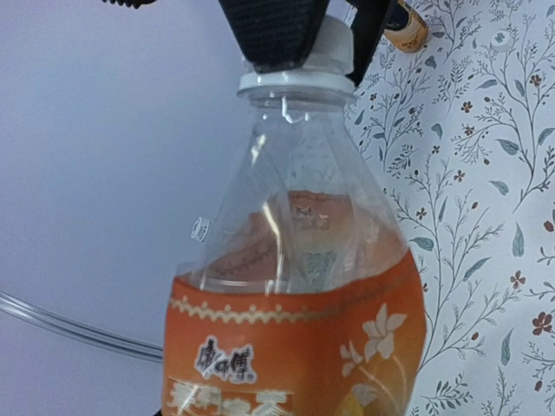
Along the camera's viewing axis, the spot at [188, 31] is 57.4 cm out.
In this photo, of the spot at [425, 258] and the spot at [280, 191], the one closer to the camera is the spot at [280, 191].
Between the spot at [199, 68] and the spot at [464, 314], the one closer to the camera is the spot at [464, 314].
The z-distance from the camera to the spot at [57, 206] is 50.4 cm.
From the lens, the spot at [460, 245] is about 25.4 cm away.
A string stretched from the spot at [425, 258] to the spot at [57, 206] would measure 65.5 cm.
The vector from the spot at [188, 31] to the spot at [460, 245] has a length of 66.0 cm.
